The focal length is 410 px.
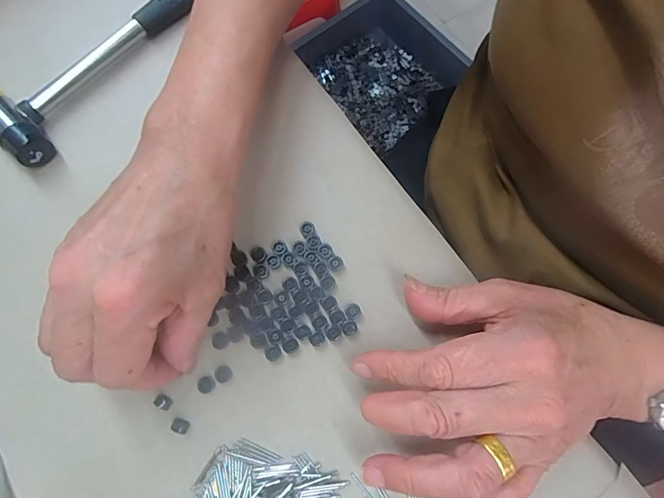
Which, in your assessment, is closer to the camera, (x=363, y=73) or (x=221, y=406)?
(x=221, y=406)

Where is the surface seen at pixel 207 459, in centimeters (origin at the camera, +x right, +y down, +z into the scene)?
(-6.8, 11.5, 22.1)

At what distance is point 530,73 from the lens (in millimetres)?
195

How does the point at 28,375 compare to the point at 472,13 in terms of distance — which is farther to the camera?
the point at 472,13

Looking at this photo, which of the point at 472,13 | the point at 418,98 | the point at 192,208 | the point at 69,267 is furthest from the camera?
the point at 472,13

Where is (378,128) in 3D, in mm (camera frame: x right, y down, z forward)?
(118, -306, 1032)

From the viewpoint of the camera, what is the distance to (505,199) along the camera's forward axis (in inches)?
11.06

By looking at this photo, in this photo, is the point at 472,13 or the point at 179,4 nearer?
the point at 179,4

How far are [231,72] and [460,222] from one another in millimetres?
184

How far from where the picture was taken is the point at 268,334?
0.770ft

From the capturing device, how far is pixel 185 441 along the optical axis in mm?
223

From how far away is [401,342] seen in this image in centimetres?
24.0

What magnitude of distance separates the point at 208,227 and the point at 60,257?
0.06m

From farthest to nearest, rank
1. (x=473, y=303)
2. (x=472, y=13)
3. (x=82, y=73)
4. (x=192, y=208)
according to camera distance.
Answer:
(x=472, y=13), (x=82, y=73), (x=473, y=303), (x=192, y=208)

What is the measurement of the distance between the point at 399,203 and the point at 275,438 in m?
0.16

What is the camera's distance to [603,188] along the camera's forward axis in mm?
192

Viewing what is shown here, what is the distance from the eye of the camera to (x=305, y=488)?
8.44 inches

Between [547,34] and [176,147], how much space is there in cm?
17.7

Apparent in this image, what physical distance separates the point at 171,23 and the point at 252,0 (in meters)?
0.11

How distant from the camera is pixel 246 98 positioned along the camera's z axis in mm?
209

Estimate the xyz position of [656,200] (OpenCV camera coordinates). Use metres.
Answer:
(0.143, -0.021, 0.178)

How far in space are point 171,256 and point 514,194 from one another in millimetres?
224

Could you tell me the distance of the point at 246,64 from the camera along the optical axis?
0.21m
